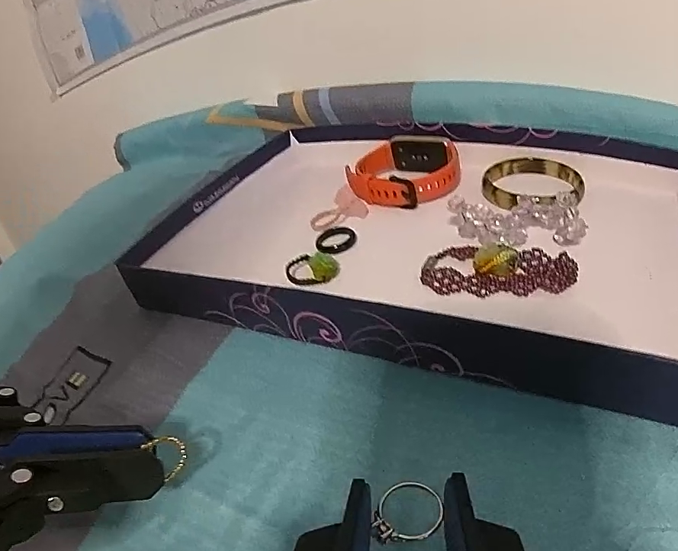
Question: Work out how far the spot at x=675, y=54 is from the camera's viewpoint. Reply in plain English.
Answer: It's roughly 0.249 metres from the lens.

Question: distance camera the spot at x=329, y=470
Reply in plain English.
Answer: 0.148 metres or so.

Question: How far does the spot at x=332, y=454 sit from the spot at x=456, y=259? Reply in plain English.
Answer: I get 0.115 metres.

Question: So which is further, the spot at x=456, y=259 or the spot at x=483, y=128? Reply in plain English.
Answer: It's the spot at x=483, y=128.

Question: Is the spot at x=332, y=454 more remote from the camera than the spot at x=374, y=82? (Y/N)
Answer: N.

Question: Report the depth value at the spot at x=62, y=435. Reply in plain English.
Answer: It's 0.137 metres away.

